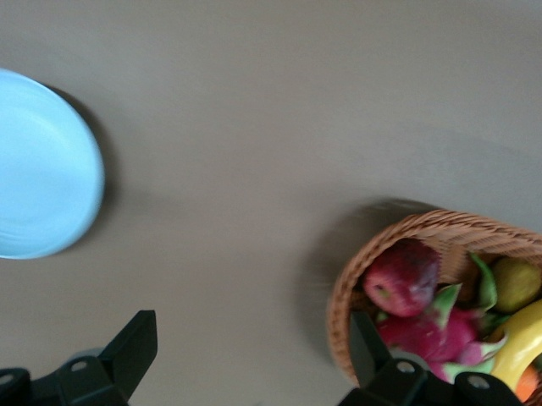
Prompt: If the dark red roundish apple tows the orange fruit at column 527, row 385 behind it, which way is the pair heading in the image, right or left?
Response: Left.

Prompt: To crop away whatever lies beyond the bright yellow banana, on the side opposite the dark red roundish apple, which edge of the image would you trim, left or right?
Response: Right.

Prompt: Dragging the bright yellow banana to the left in the image: toward the centre or away from the centre?
Response: Toward the centre.

Prompt: If this photo were cropped to just its left half, would most of the yellowish-green fruit at column 517, row 283 survive the crop?
Response: No.

Prompt: Judged from the camera's view, is the sentence 'the orange fruit at column 527, row 385 is not on the gripper's right' true or false?
Response: False.

Prompt: If the wrist camera were remounted upside down, on which side of the yellowish-green fruit at column 517, row 283 would the gripper show up in its photos, left or right?
Response: Right.

